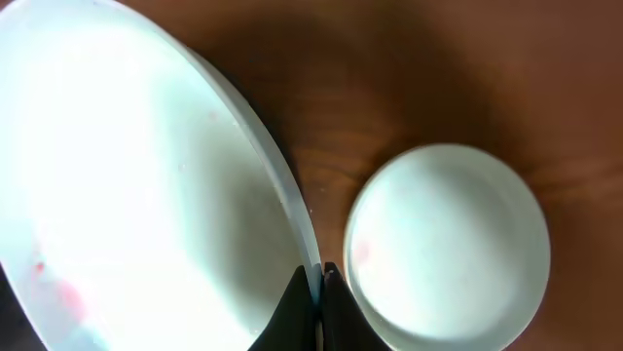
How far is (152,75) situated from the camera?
0.131 m

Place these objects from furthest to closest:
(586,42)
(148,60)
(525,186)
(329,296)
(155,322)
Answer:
(586,42)
(525,186)
(155,322)
(148,60)
(329,296)

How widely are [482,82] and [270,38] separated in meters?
0.213

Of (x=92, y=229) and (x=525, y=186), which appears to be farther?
(x=525, y=186)

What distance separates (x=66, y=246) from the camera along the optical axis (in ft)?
0.516

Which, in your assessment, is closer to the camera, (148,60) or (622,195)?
(148,60)

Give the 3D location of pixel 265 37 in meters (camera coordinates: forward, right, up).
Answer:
(0.301, -0.042, 0.131)

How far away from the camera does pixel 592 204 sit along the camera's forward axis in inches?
12.07

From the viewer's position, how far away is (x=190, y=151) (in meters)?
0.140

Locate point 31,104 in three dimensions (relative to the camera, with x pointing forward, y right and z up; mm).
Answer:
(134, -119, 30)

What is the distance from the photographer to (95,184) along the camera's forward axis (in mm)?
149

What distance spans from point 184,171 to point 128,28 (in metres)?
0.061

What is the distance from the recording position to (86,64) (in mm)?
129

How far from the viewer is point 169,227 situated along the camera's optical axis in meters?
0.152

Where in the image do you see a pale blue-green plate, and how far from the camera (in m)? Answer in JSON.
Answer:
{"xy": [137, 176], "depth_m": 0.147}

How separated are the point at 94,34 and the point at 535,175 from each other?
0.361 meters

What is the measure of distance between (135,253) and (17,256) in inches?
2.30

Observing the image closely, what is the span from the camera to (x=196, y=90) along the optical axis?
0.131 metres
